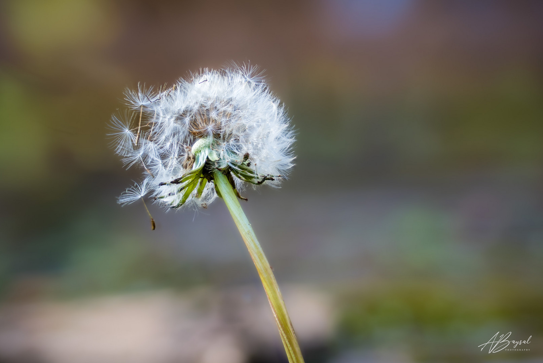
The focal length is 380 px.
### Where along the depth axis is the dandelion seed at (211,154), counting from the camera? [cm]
Close to 7.6 cm.

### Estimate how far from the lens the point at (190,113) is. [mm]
Roughly 81 mm.

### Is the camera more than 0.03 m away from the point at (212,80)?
yes

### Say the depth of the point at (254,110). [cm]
Close to 8.6 cm.

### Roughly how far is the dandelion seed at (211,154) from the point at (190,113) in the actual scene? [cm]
Looks like 1.2 cm.

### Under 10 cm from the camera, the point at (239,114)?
yes

